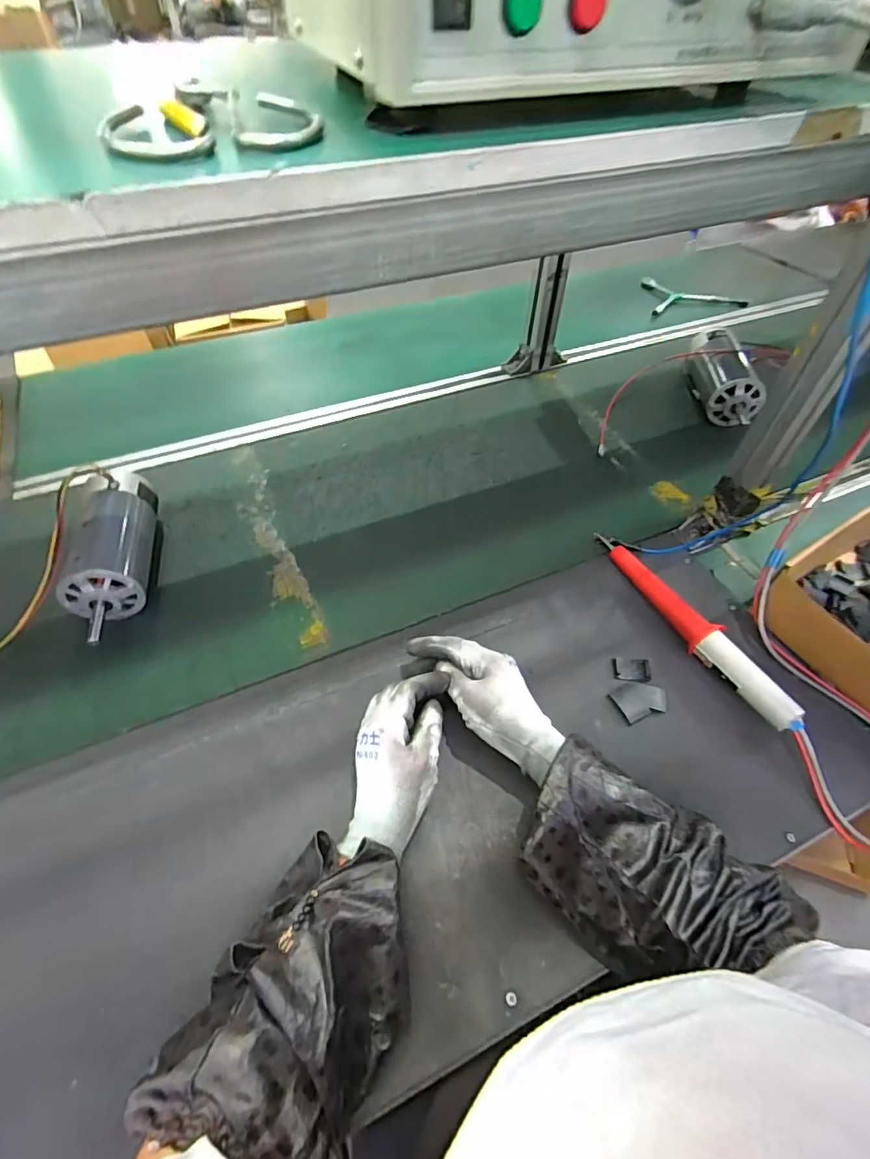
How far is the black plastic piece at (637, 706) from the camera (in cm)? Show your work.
Opposite edges: (608, 699), (666, 699)
Physical span across the line of sight ~ 5.8 cm
Span in the image = 666 - 608 = 58 px
Focal length ~ 520 px
Depth = focal length * physical span / span in the image = 520 * 5.8 / 58 = 52.0 cm
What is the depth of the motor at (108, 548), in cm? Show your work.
Opposite edges: (124, 472), (93, 645)
Physical span across the line of sight ~ 19.8 cm
Span in the image = sqrt((124 - 93)**2 + (645 - 472)**2) = 176 px
Depth = focal length * physical span / span in the image = 520 * 19.8 / 176 = 58.5 cm
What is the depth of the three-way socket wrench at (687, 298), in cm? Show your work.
Opposite edges: (640, 281), (747, 307)
Physical span across the line of sight ~ 23.1 cm
Span in the image = sqrt((747 - 640)**2 + (307 - 281)**2) = 110 px
Depth = focal length * physical span / span in the image = 520 * 23.1 / 110 = 109.2 cm
